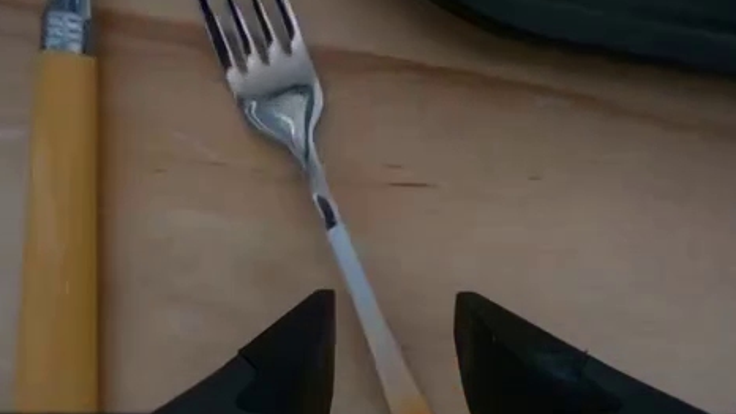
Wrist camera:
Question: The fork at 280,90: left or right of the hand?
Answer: The fork at 280,90 is positioned to the gripper's left.

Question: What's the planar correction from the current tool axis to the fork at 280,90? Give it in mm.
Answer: To center the fork at 280,90 on the tool axis, the gripper moves 28 mm to the left and 45 mm up.

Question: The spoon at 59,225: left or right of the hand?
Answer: The spoon at 59,225 is positioned to the gripper's left.

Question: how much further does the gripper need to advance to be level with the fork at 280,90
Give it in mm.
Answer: Measured along the approach axis, the fingertips are short of the fork at 280,90 by 29 mm.

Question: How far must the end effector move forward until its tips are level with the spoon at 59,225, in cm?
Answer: In the pointing direction, the distance still to close between the jaws and the spoon at 59,225 is 0.9 cm.

